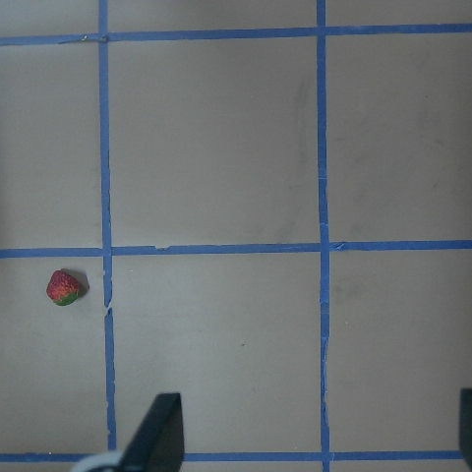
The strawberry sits 19 in from the camera.
